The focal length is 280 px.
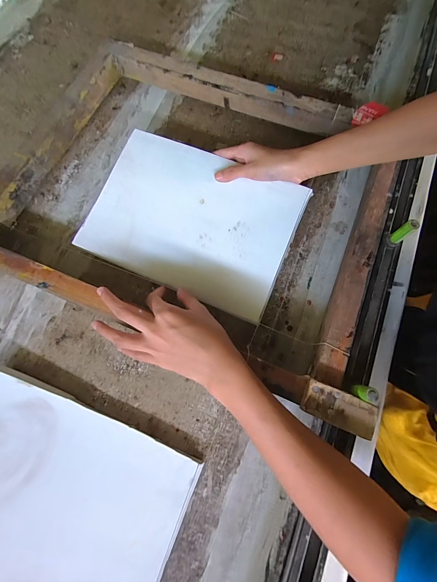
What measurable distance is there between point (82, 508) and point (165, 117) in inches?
21.12

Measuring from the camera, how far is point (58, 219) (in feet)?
1.36

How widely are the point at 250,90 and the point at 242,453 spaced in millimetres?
486

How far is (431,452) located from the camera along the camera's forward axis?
33.0 centimetres

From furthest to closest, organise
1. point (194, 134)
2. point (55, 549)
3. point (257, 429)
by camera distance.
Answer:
point (194, 134) > point (55, 549) > point (257, 429)

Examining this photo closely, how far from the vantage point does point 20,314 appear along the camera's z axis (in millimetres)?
389

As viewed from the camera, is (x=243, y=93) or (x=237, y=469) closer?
(x=237, y=469)

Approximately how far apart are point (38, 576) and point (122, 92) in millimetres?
644

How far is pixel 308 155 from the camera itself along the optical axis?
1.050 ft

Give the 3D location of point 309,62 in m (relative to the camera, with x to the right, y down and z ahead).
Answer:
(0.166, -0.414, 0.449)

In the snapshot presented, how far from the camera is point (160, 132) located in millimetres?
441

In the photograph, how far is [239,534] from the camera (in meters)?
0.32

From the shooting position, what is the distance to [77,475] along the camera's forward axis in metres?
0.34

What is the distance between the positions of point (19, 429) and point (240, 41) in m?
0.69

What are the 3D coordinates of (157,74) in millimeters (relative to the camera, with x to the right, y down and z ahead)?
(-98, -355, 420)

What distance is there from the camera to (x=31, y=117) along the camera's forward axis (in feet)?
1.53

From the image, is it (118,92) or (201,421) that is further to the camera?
(118,92)

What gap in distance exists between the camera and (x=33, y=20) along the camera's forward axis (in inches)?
20.62

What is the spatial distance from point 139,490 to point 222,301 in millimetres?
220

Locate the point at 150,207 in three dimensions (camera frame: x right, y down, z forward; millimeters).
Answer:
(-93, -121, 385)

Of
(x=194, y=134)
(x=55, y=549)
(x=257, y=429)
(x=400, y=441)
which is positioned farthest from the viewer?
(x=194, y=134)

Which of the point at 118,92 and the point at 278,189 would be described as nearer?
the point at 278,189

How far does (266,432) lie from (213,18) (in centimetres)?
69.3
